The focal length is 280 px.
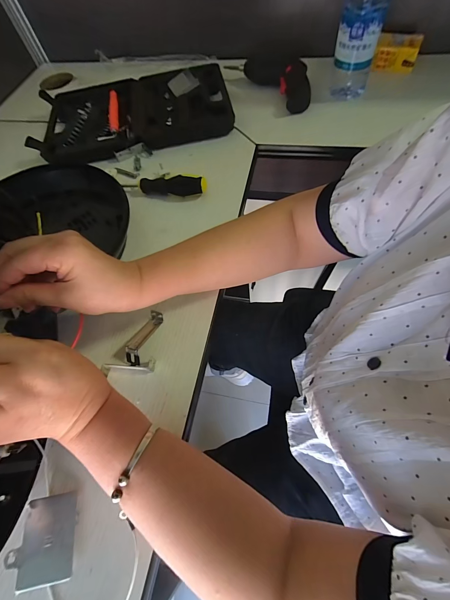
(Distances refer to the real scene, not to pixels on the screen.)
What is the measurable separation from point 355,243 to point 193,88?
48.0 centimetres

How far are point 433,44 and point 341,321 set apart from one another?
0.628 metres

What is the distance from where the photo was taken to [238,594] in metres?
0.190

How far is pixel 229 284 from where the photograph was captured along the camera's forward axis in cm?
33.4

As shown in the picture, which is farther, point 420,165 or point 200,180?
point 200,180

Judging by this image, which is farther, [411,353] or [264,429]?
[264,429]

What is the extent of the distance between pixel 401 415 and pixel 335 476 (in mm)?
275

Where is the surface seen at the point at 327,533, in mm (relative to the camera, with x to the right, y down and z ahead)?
(78, 178, 216)

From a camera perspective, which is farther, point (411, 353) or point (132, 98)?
point (132, 98)

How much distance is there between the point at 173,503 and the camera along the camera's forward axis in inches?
8.19

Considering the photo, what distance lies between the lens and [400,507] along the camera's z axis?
0.198m

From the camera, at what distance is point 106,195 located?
0.444m

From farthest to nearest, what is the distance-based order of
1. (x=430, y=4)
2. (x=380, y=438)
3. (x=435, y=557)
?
1. (x=430, y=4)
2. (x=380, y=438)
3. (x=435, y=557)

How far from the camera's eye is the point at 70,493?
0.262m

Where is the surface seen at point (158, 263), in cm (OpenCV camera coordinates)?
(-6.5, -3.5, 27.5)

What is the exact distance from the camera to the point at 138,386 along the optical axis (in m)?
0.306

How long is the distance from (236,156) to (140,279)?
1.092 ft

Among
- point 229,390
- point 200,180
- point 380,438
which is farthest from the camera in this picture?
point 229,390

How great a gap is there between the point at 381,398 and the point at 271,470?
0.305 meters

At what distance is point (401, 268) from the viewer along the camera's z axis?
0.776 feet

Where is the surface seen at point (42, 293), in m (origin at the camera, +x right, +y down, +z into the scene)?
(-0.149, -0.005, 0.231)

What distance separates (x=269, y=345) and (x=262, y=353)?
2.1 cm

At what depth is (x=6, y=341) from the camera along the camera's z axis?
188mm
